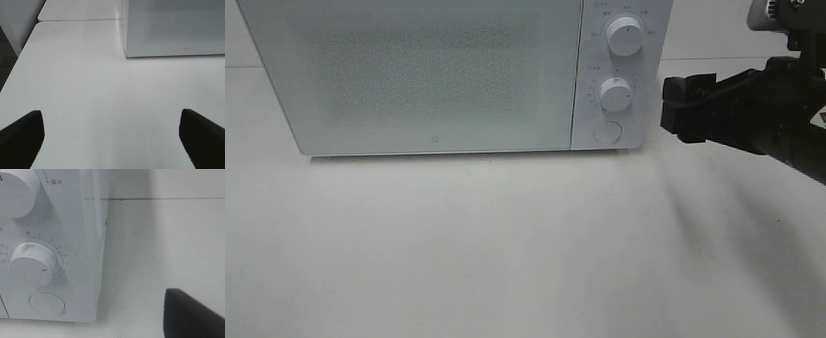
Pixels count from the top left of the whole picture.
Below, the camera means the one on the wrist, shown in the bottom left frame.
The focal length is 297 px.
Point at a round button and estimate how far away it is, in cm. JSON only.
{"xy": [46, 303], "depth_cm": 28.3}
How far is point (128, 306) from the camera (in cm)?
33.5
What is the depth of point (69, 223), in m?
0.219
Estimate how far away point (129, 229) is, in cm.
44.1
